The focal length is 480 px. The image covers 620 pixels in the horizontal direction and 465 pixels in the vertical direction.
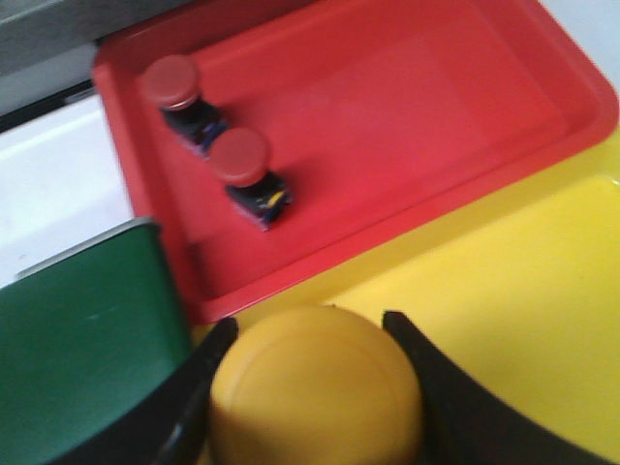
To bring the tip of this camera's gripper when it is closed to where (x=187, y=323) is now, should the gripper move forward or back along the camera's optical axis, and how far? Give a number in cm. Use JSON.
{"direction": "forward", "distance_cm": 14.9}

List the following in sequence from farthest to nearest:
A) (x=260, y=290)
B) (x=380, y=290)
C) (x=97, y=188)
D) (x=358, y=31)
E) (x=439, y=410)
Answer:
(x=358, y=31)
(x=97, y=188)
(x=380, y=290)
(x=260, y=290)
(x=439, y=410)

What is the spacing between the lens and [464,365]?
298 mm

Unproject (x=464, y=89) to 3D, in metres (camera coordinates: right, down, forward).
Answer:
(0.123, -0.103, 0.375)

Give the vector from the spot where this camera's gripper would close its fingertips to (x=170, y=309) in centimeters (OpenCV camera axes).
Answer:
(-7.7, 1.6, 14.6)

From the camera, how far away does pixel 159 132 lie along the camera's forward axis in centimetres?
39.1

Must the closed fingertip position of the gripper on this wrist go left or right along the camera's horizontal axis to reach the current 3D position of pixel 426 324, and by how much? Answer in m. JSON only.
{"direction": "right", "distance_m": 0.075}

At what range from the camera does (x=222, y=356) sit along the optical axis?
92 mm

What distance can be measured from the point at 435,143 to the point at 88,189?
0.27 m

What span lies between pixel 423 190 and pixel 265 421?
28.7cm

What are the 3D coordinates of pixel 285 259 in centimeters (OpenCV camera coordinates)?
(-1.5, 2.7, 33.5)

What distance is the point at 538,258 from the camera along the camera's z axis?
0.32 metres

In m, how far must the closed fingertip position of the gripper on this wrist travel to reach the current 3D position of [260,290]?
0.18

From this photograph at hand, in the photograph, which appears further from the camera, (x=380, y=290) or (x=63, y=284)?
(x=380, y=290)

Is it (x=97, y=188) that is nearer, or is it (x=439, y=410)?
(x=439, y=410)

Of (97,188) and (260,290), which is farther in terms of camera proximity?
(97,188)

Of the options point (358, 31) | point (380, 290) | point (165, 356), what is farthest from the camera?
point (358, 31)

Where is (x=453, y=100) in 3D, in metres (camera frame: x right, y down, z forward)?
(0.114, -0.094, 0.372)

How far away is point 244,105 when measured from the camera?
0.39 m

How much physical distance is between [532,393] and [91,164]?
1.164 feet

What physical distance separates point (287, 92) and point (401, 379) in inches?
13.42

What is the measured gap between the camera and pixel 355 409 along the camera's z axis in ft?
0.26

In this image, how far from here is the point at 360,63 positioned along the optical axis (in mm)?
397

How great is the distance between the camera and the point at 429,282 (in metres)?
0.32

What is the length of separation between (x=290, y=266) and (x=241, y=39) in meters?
0.23

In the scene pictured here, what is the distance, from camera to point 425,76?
0.39m

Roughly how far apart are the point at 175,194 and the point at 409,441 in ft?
1.02
